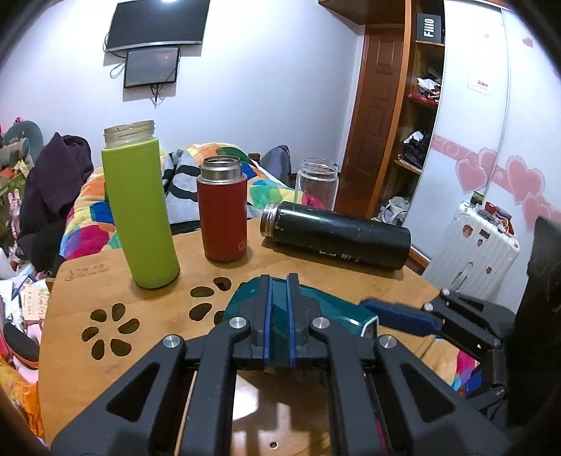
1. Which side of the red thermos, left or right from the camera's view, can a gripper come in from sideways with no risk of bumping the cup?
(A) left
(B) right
A
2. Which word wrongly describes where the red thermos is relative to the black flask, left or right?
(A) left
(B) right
B
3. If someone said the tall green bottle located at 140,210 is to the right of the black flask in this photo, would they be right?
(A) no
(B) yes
A
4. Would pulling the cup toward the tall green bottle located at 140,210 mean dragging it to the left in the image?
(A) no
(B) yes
B
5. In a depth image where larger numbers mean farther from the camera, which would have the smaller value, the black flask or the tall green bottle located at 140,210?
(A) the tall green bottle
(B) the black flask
A
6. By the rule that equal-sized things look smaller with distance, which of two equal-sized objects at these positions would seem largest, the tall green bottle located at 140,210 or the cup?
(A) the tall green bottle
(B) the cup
B
